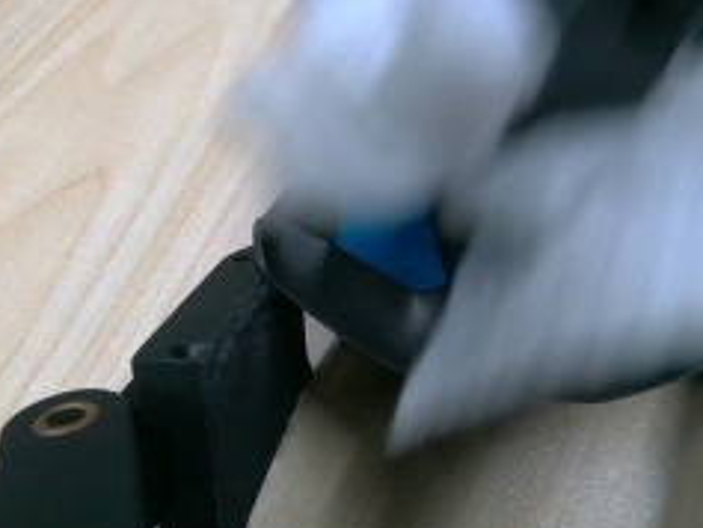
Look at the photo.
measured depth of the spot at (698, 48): 55 millimeters
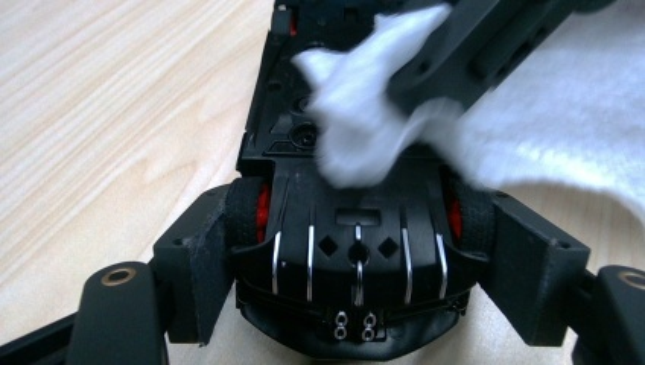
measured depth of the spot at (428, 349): 100 millimeters
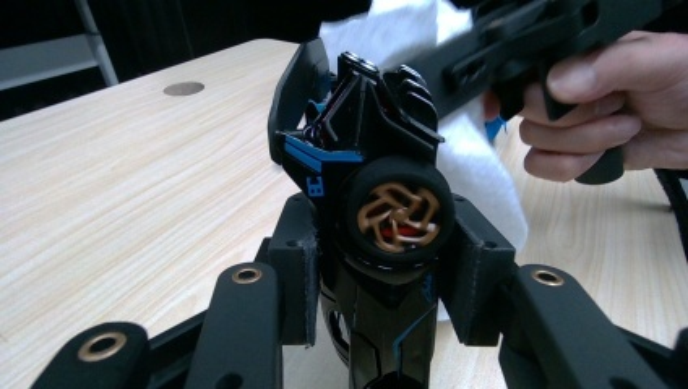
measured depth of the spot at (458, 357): 179 millimeters
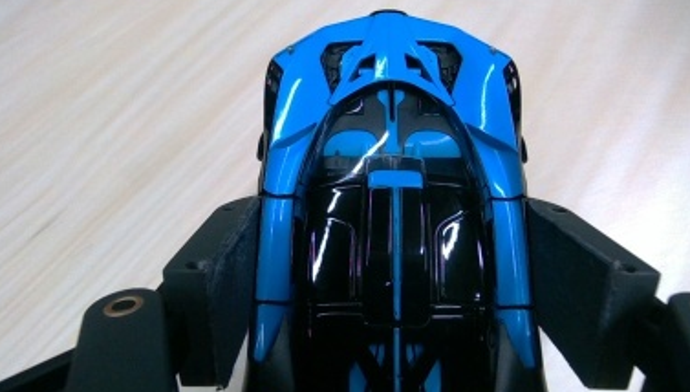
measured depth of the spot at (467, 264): 80 millimeters
